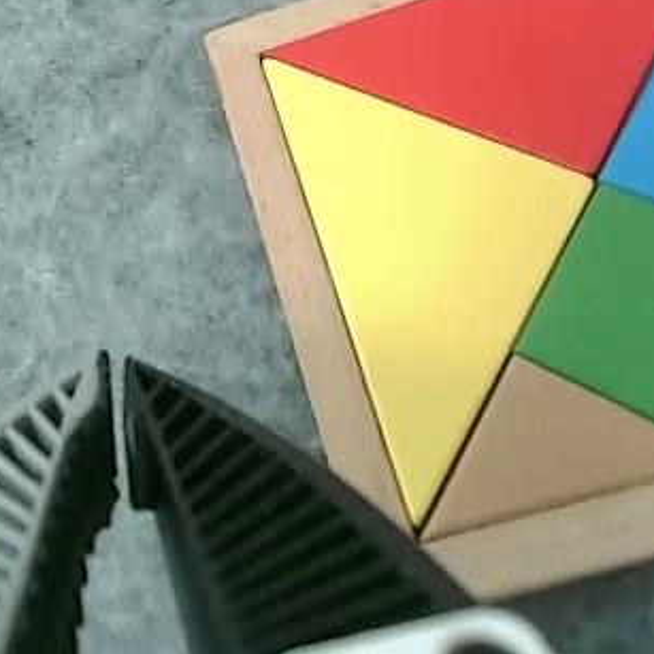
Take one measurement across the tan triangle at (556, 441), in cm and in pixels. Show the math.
Real size ≈ 2.2 cm
Endpoints: (537, 368), (573, 502)
Size in the image = √((573 − 537)² + (502 − 368)²) = 139 px
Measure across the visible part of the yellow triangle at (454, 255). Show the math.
Real size ≈ 4.4 cm
Endpoints: (336, 294), (575, 216)
Size in the image = √((575 − 336)² + (294 − 216)²) = 251 px
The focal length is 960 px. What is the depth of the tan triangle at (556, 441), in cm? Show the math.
Distance = focal length × real size ÷ size in the image = 960 × 2.2 ÷ 139 = 15.2 cm
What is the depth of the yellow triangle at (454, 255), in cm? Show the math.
Distance = focal length × real size ÷ size in the image = 960 × 4.4 ÷ 251 = 16.8 cm
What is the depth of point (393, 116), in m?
0.186
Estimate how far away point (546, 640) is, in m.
0.152
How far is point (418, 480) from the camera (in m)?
0.158
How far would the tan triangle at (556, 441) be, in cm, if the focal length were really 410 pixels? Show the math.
Distance = focal length × real size ÷ size in the image = 410 × 2.2 ÷ 139 = 6.5 cm
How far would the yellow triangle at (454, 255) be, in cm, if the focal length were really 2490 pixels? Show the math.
Distance = focal length × real size ÷ size in the image = 2490 × 4.4 ÷ 251 = 43.6 cm
